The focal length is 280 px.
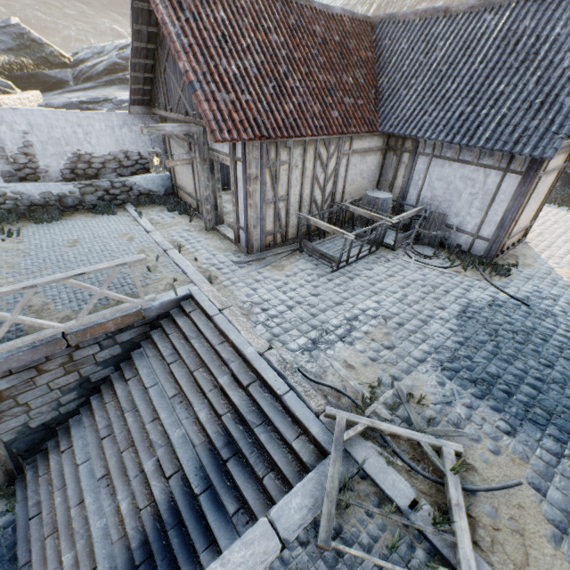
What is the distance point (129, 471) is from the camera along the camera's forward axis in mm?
4887

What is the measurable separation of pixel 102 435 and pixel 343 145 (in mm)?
8932

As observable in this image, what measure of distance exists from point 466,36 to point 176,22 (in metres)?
7.43

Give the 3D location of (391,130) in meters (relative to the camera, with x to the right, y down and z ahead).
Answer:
(3.06, -4.44, 8.20)

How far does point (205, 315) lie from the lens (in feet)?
19.9

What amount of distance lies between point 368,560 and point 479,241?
323 inches

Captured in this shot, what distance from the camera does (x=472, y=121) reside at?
695cm

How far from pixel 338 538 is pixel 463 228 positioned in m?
8.34

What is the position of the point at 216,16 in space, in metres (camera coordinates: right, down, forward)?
(-1.55, -6.09, 6.47)

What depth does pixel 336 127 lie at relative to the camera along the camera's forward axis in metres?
7.52

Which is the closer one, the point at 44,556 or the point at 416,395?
the point at 416,395

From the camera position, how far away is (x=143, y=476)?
4.83 metres

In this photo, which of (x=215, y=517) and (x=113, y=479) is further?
(x=113, y=479)

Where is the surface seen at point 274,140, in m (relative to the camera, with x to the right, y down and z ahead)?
(-0.24, -3.33, 6.56)

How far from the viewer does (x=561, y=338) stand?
18.9ft

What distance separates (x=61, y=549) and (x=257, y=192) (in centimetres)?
776

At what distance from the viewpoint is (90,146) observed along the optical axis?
966cm

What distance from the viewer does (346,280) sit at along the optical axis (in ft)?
23.4

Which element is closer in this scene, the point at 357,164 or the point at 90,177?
the point at 357,164

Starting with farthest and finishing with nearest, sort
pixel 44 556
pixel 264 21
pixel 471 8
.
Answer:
1. pixel 471 8
2. pixel 264 21
3. pixel 44 556

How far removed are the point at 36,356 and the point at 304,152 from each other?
7.10 m

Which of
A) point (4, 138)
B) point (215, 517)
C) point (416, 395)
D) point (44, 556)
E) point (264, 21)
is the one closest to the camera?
point (215, 517)

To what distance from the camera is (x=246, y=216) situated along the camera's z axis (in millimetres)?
7418
